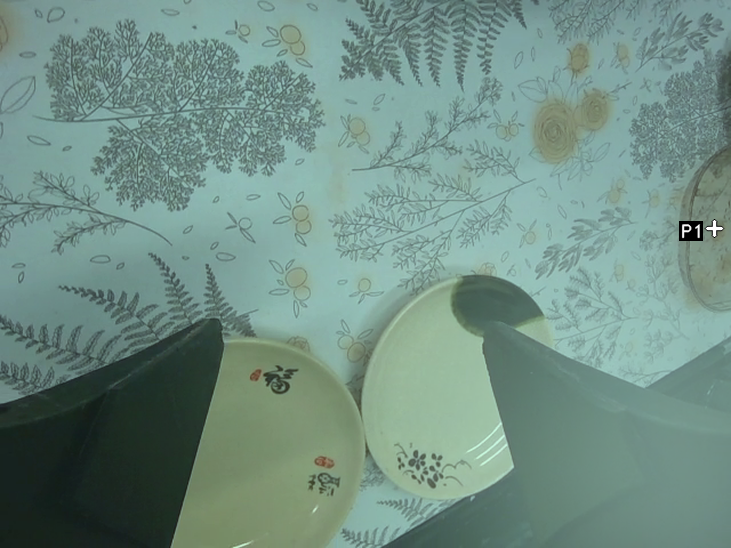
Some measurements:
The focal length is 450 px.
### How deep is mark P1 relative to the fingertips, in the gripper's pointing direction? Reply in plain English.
Approx. 210 millimeters.

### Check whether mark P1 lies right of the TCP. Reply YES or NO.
YES.

